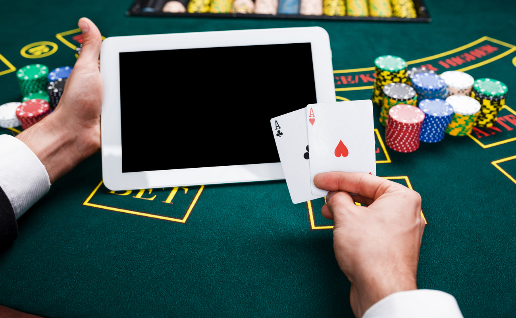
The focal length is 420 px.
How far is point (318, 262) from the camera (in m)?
0.355
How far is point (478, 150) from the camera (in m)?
0.463
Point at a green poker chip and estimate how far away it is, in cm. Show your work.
Pixel: (490, 87)
Edge pixels: (473, 84), (507, 90)
Size in pixels = √((507 − 473)² + (90 − 84)²) = 35 px
Physical size ≈ 4.1 cm
Depth = focal length × physical size / size in pixels = 420 × 4.1 / 35 = 49.2 cm
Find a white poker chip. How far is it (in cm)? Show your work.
Pixel: (457, 79)
Edge pixels: (440, 76), (474, 82)
Size in pixels = √((474 − 440)² + (82 − 76)²) = 35 px
Physical size ≈ 4.1 cm
Depth = focal length × physical size / size in pixels = 420 × 4.1 / 35 = 49.2 cm
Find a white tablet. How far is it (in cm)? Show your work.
Pixel: (205, 103)
Edge pixels: (102, 136), (331, 64)
Size in pixels = √((331 − 102)² + (136 − 64)²) = 240 px
Physical size ≈ 24.2 cm
Depth = focal length × physical size / size in pixels = 420 × 24.2 / 240 = 42.4 cm
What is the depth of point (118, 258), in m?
0.363
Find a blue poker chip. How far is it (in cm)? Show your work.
Pixel: (428, 82)
Edge pixels: (411, 80), (445, 84)
Size in pixels = √((445 − 411)² + (84 − 80)²) = 34 px
Physical size ≈ 4.1 cm
Depth = focal length × physical size / size in pixels = 420 × 4.1 / 34 = 50.6 cm
